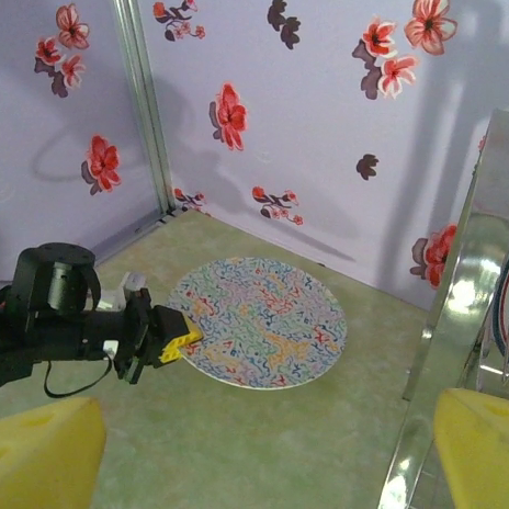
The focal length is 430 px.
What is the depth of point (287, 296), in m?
0.636
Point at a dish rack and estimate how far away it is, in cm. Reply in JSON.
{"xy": [459, 355], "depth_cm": 21.0}
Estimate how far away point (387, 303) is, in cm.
70.7
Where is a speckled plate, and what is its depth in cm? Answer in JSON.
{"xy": [271, 323], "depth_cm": 59.5}
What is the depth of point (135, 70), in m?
0.796
